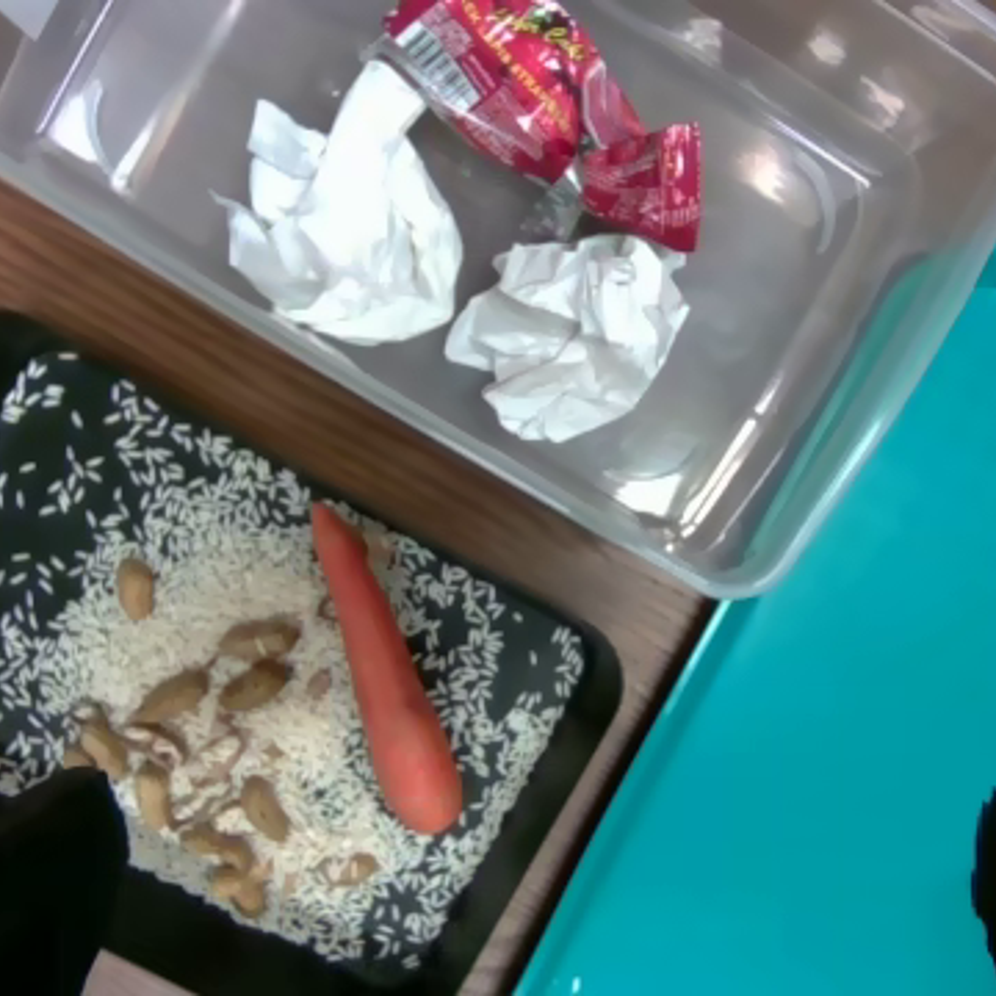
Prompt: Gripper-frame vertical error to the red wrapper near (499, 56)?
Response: 0.074 meters up

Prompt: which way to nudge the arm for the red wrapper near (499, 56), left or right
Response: left

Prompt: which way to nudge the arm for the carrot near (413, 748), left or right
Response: left

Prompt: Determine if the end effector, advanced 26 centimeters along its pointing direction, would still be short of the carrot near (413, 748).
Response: no

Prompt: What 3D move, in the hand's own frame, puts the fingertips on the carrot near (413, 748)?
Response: 0.051 meters left, 0.153 meters down, 0.184 meters forward

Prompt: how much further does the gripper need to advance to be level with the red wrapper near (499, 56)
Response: 0.283 meters

